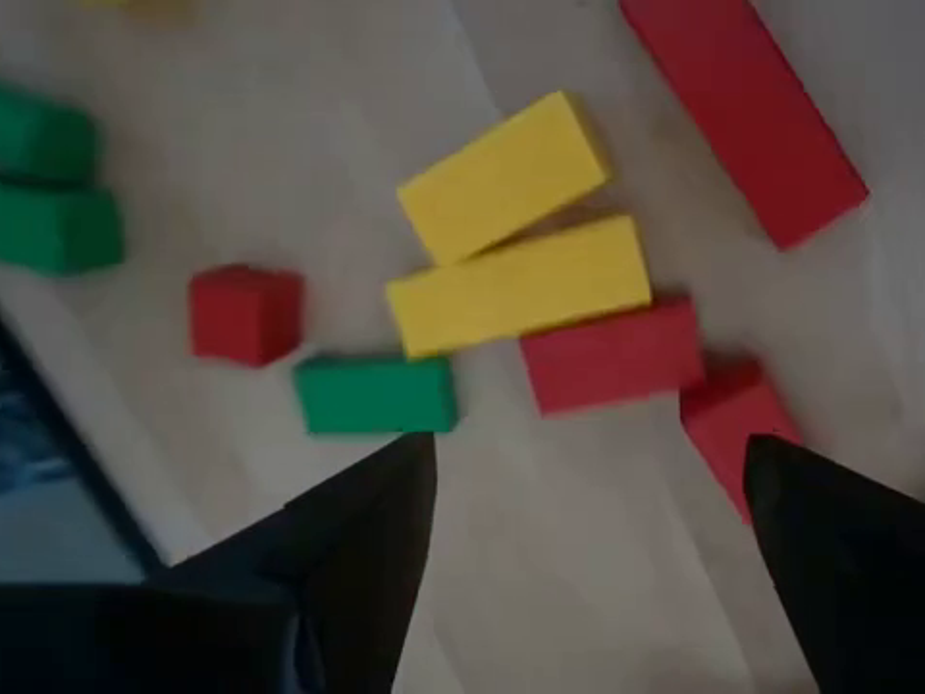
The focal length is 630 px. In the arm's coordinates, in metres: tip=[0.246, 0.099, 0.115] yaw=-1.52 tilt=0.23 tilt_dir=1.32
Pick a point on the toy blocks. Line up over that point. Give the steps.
Toy blocks: at (517, 288)
Spot straight below the gripper: (633, 315)
Error right in the image ≈ -0.040 m
Error up in the image ≈ 0.008 m
Image right, in the arm's axes = (cos(yaw), sin(yaw)) = (cos(-1.52), sin(-1.52)) = (0.051, -0.999)
Image up, in the arm's axes = (-sin(yaw), cos(yaw)) = (0.999, 0.051)
Move = error right * image right + error up * image up = -0.040 * (0.051, -0.999) + 0.008 * (0.999, 0.051) = (0.006, 0.040) m
New position = tip + move = (0.246, 0.099) + (0.006, 0.040) = (0.252, 0.139) m
Distance to move = sqrt(0.006^2 + 0.040^2) = 0.040 m
Lined up before moving (within 0.02 m)? 0.040 >= 0.02, so no
